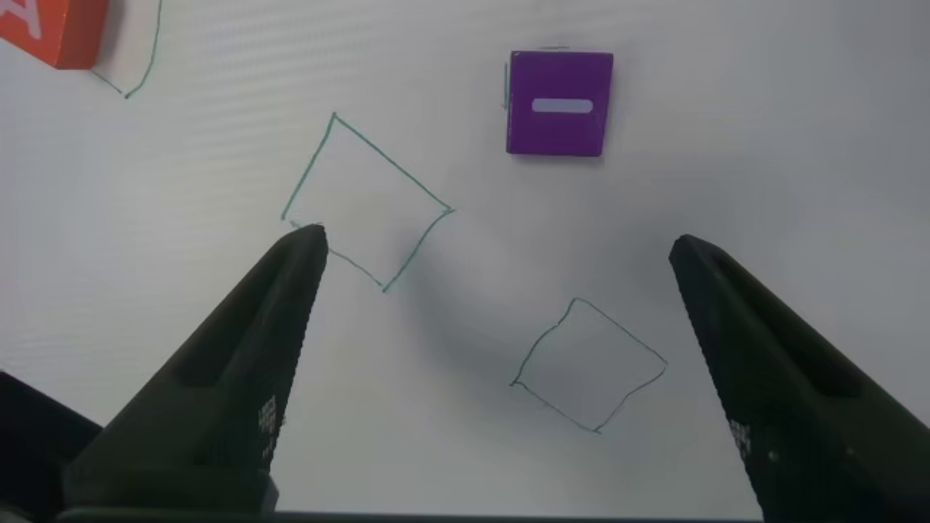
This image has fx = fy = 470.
From this photo, how wide is the purple block at 560,80? Report lengths in inches.
1.1 inches

Looking at this photo, is the pen-drawn square at 356,195 or the purple block at 560,80 farther from where the picture was taken?
Probably the pen-drawn square.

